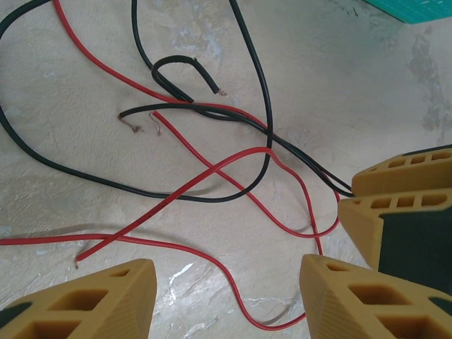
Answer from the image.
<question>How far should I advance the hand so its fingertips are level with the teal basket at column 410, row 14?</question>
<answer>0.337 meters</answer>
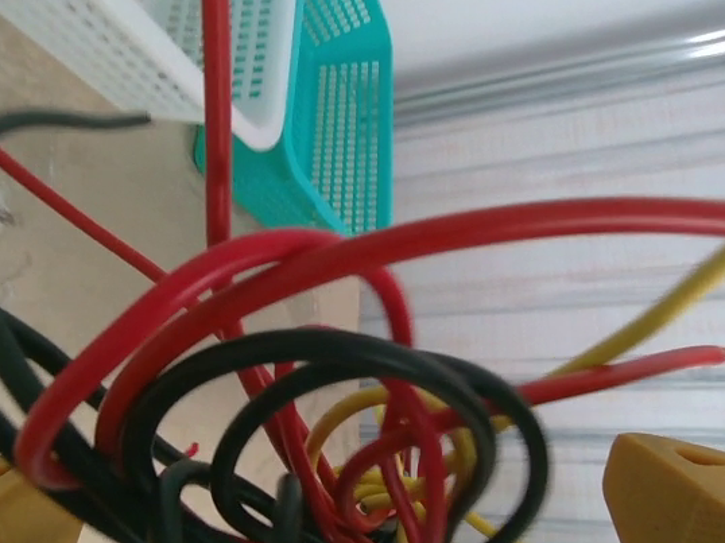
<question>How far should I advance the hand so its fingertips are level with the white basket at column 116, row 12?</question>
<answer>0.173 meters</answer>
